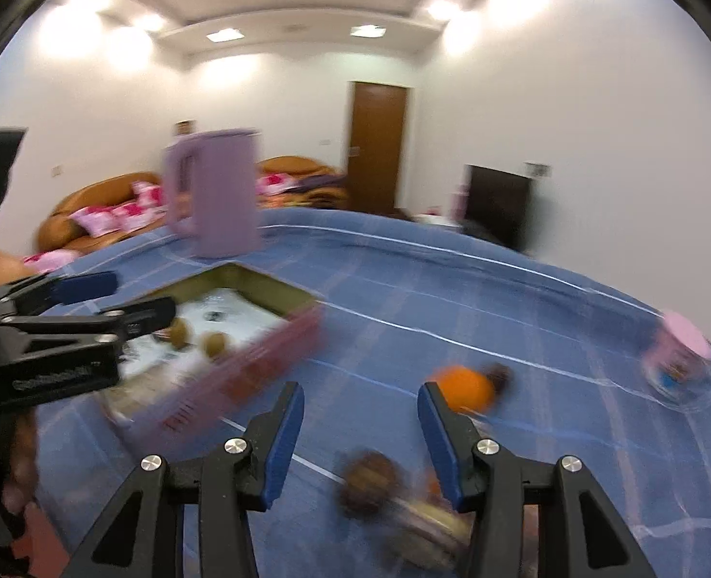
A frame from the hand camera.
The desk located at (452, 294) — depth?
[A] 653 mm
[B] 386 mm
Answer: [B]
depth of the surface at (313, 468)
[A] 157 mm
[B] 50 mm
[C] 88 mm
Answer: [A]
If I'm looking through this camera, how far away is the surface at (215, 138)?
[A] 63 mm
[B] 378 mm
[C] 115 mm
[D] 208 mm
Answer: [B]
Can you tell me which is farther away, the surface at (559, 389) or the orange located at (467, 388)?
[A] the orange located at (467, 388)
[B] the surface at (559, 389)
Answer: [B]
